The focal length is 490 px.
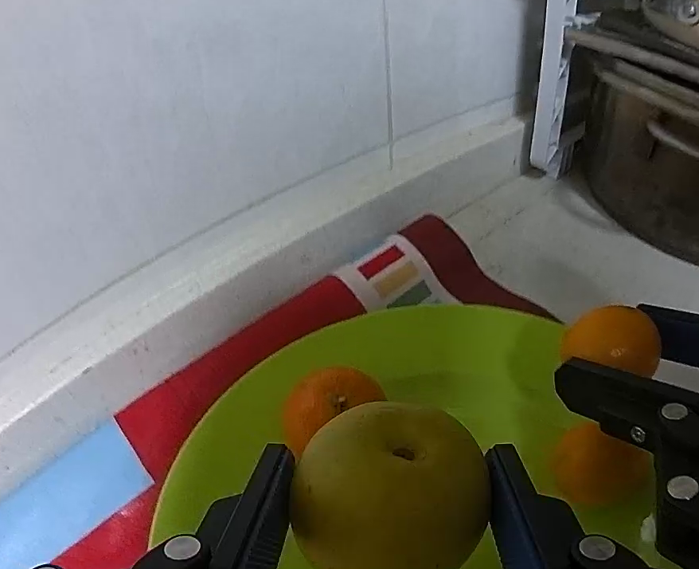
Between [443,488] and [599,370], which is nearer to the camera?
[443,488]

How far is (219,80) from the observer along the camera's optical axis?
0.622 ft

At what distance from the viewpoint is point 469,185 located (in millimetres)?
319

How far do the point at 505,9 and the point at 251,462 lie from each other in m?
0.311

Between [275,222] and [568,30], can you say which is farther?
[568,30]

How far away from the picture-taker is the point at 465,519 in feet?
0.296

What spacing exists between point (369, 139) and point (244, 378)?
5.73 inches

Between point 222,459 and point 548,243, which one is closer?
point 222,459

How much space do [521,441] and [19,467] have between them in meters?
0.221

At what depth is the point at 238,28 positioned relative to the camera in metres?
0.182

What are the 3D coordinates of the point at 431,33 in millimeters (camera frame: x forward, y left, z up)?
(254, -44, 146)

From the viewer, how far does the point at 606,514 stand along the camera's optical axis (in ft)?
0.497

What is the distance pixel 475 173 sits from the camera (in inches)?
12.50

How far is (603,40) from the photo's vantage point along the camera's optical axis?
0.247 meters

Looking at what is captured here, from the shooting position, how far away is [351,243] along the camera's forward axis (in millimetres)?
264

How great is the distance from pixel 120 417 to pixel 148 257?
0.072 m

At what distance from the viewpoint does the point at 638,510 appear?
14.7 centimetres

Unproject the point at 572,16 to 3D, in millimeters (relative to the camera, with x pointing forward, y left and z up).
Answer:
(261, -140, 179)

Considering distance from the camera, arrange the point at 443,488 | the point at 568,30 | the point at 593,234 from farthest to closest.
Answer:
the point at 593,234 > the point at 568,30 > the point at 443,488

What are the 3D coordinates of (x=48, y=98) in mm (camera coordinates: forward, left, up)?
(144, 109, 69)

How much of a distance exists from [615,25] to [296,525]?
1.085 ft

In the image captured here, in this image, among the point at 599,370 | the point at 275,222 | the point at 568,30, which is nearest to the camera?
the point at 599,370

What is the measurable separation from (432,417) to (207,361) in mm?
138
